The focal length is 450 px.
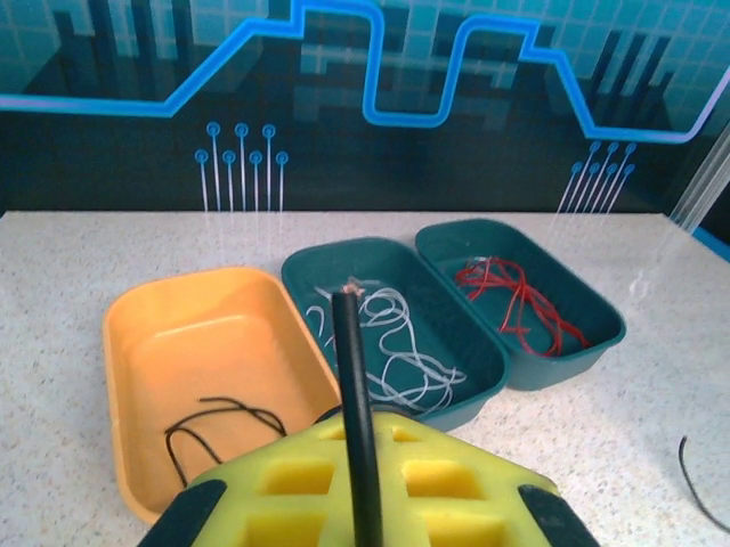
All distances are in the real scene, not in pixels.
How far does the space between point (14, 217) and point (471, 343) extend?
612mm

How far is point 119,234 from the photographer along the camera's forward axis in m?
0.589

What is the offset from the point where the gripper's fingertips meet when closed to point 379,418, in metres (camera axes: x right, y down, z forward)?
(0.001, -0.006, -0.008)

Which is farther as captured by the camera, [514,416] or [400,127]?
[400,127]

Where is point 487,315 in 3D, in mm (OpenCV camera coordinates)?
(150, 52, 545)

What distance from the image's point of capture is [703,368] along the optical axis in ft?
1.730

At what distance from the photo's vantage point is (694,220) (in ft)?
2.783

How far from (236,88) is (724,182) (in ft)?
2.800

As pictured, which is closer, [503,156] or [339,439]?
[339,439]

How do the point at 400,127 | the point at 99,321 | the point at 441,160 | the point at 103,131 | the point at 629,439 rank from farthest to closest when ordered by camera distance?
1. the point at 441,160
2. the point at 400,127
3. the point at 103,131
4. the point at 99,321
5. the point at 629,439

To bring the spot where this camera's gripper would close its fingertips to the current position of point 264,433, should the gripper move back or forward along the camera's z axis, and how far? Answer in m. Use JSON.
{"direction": "forward", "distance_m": 0.292}

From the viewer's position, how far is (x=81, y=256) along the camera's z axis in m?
0.543

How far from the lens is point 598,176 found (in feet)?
2.563

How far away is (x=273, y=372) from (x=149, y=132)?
36.9cm

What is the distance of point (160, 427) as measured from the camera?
37.5cm

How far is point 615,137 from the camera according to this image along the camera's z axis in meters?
0.740

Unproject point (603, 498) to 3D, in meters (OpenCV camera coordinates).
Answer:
(0.207, 0.196, 0.381)

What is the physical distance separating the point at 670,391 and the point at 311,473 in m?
0.555

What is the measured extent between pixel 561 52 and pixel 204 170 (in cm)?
53.8

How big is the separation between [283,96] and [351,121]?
10.1 centimetres

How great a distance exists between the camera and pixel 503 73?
63.3 centimetres

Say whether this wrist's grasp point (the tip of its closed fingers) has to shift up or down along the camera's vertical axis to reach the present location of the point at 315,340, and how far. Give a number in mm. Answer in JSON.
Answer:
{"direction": "down", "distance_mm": 26}

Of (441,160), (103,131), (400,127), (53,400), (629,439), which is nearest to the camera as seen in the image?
(53,400)

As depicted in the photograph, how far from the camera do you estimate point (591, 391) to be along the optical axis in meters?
0.477

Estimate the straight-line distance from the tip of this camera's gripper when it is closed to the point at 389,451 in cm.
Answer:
2.2

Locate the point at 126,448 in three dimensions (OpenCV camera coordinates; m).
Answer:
(-0.165, 0.121, 0.304)
